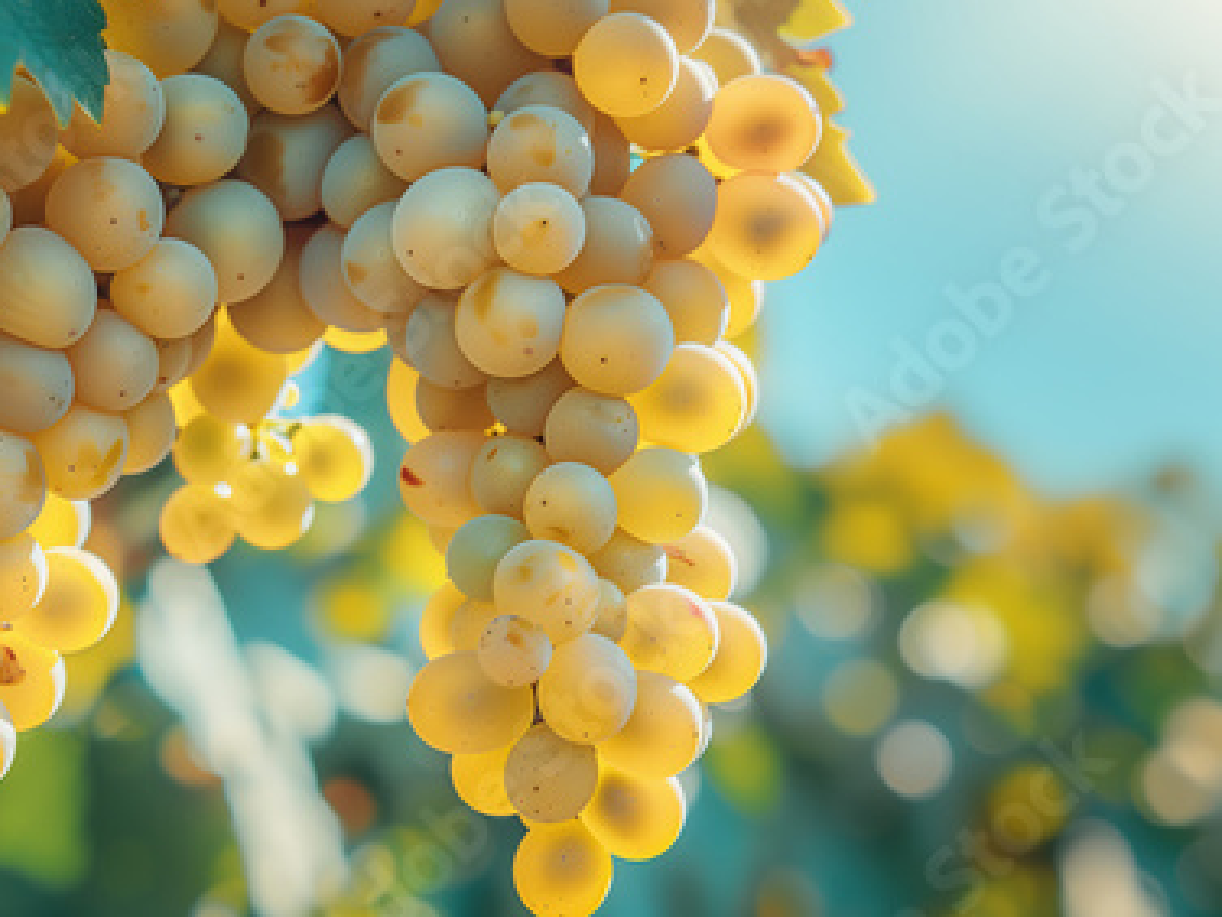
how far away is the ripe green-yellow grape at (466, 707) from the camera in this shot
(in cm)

~34.9 centimeters.

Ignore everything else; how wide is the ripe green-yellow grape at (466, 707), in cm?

~1.6 centimeters.

